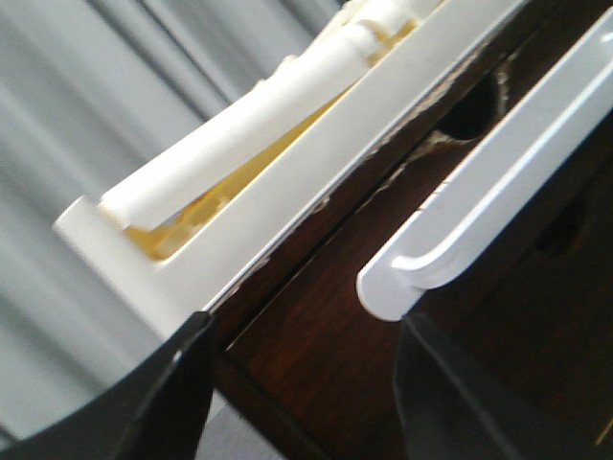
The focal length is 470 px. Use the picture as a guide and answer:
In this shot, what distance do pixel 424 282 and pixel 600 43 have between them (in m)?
0.144

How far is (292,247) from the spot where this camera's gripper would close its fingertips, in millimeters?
87

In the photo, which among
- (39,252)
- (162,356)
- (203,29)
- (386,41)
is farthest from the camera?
(203,29)

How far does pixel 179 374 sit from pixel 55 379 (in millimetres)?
678

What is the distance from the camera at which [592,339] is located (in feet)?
0.800

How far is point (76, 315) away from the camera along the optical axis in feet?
2.123

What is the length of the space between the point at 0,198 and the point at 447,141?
0.617 metres

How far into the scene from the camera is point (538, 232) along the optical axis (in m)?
0.236

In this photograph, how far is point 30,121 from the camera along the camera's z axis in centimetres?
63.7

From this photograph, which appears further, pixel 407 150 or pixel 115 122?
pixel 115 122

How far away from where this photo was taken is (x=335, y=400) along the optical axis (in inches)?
8.18

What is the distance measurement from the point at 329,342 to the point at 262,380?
0.106 ft

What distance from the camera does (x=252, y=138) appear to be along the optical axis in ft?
0.680

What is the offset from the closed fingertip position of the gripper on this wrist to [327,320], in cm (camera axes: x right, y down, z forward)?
(0.9, 1.5, 9.2)

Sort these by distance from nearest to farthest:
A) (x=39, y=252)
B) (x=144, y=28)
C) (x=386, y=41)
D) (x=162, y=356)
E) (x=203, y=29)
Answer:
(x=162, y=356) → (x=386, y=41) → (x=39, y=252) → (x=144, y=28) → (x=203, y=29)

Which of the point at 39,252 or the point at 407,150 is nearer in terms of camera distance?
the point at 407,150

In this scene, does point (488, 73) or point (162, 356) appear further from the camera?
point (488, 73)

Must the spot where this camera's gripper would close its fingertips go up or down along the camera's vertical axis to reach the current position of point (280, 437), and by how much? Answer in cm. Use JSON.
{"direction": "down", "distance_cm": 6.1}

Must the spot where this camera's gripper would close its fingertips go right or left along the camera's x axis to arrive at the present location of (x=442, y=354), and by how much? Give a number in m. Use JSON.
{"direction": "right", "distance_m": 0.026}

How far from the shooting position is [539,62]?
0.792ft

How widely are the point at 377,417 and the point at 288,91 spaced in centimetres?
15.1

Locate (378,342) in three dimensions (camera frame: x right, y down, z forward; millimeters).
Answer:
(32, 59, 214)

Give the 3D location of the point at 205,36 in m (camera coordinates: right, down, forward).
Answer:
(-0.158, -0.270, 0.739)

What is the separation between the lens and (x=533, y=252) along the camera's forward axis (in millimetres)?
235

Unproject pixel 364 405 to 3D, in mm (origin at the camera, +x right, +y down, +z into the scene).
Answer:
(26, 87, 211)

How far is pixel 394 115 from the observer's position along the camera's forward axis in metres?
0.224
